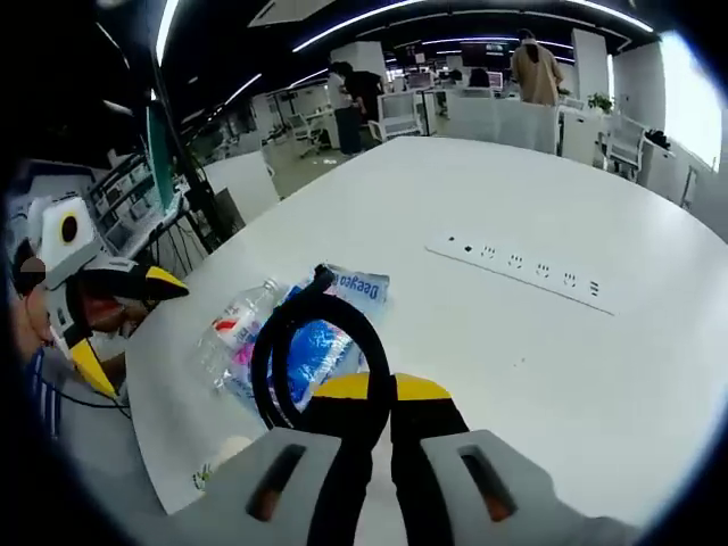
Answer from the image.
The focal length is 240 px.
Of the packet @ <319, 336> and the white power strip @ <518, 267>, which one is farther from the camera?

the white power strip

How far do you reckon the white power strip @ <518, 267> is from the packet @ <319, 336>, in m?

0.26 metres

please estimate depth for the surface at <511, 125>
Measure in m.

0.69 metres

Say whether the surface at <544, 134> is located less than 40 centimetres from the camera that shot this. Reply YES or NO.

NO

